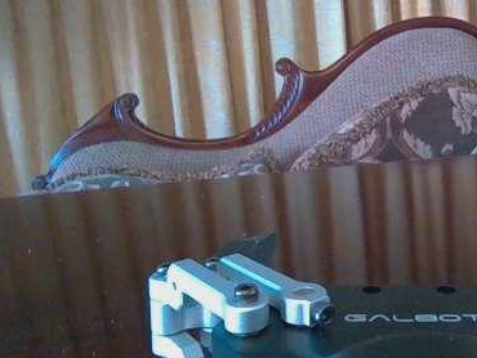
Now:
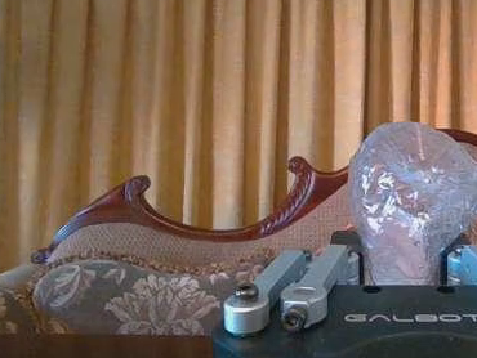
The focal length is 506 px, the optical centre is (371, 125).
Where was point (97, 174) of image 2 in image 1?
[82, 103]
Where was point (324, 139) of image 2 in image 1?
[306, 44]
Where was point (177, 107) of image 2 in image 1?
[153, 27]
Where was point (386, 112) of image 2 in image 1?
[366, 12]
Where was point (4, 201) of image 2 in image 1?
out of view
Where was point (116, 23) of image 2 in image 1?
out of view
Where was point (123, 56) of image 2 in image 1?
out of view
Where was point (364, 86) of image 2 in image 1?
out of view
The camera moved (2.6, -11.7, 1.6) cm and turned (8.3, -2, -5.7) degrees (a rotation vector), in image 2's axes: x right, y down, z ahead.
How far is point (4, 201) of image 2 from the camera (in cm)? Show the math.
In image 1: out of view, so can't triangulate
Depth by eye: about 222.9 cm
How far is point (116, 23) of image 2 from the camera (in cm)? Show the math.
In image 1: out of view, so can't triangulate
Depth by eye: about 228.1 cm
